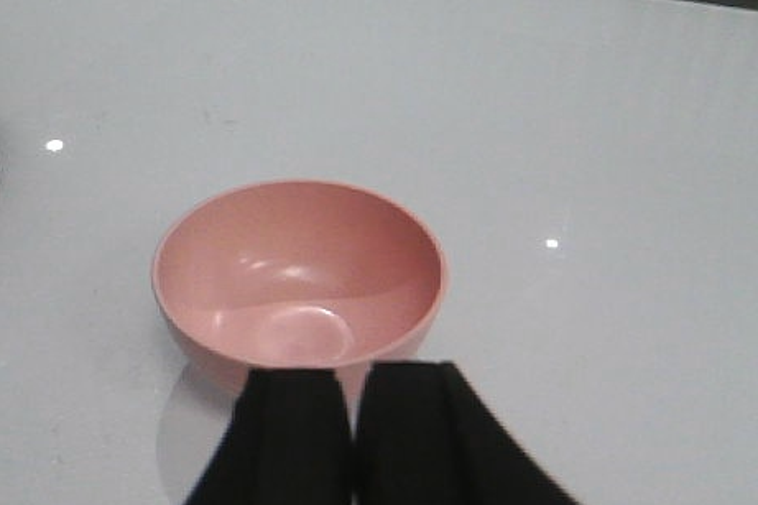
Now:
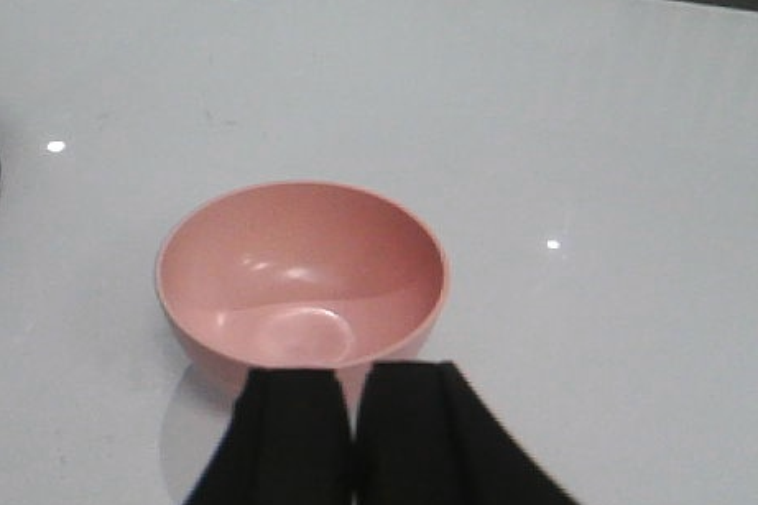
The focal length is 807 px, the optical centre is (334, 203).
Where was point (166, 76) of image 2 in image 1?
[164, 75]
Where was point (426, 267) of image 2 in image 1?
[424, 266]
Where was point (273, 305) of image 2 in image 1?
[271, 304]
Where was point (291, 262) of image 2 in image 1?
[289, 261]
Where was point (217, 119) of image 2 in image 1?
[215, 118]
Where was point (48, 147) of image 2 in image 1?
[47, 146]
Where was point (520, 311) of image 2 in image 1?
[518, 310]
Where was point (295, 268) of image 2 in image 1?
[292, 267]
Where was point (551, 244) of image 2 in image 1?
[550, 243]
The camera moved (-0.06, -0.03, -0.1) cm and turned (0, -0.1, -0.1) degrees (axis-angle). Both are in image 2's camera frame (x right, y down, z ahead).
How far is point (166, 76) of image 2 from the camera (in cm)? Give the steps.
Match in image 1: (164, 75)
Lens distortion: small
Without the rotation = (164, 75) rotated by (0, 0.1, 0.1) degrees = (166, 75)
Disparity in y = 75 − 76 = -1 px, too small to triangulate
Estimated depth ≈ 63.9 cm
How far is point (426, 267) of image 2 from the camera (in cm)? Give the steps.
Match in image 1: (424, 266)
Lens distortion: small
Without the rotation = (424, 266) rotated by (0, 0.1, 0.1) degrees = (425, 266)
Disparity in x = 425 − 426 = -1 px, too small to triangulate
Estimated depth ≈ 38.9 cm
